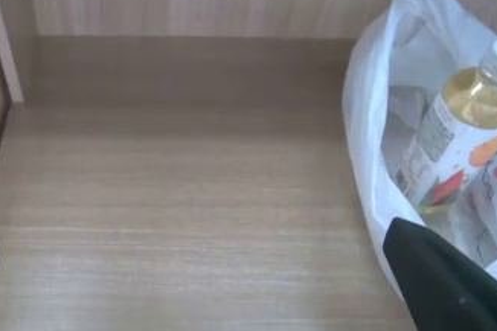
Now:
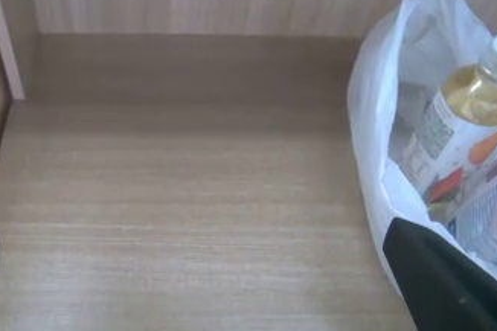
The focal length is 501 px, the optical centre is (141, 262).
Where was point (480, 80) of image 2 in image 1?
[481, 82]
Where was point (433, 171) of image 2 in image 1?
[434, 174]
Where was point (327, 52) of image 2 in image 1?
[325, 54]
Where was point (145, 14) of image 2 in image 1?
[144, 16]
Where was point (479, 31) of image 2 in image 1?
[477, 33]
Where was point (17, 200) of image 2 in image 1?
[16, 204]
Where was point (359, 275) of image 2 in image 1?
[359, 278]
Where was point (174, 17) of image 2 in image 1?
[173, 19]
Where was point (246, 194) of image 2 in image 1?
[245, 197]
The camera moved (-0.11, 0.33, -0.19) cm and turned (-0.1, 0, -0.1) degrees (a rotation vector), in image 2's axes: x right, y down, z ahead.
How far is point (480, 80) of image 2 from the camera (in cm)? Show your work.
Match in image 1: (481, 82)
Lens distortion: too large to triangulate
Depth ≈ 41.8 cm
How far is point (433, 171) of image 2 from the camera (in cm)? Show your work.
Match in image 1: (434, 174)
Lens distortion: small
With the camera's turn undone = (434, 174) rotated by (0.1, 0, 0.1) degrees = (434, 174)
Shift in y = 174 − 171 = 3 px, too small to triangulate
Depth ≈ 48.3 cm
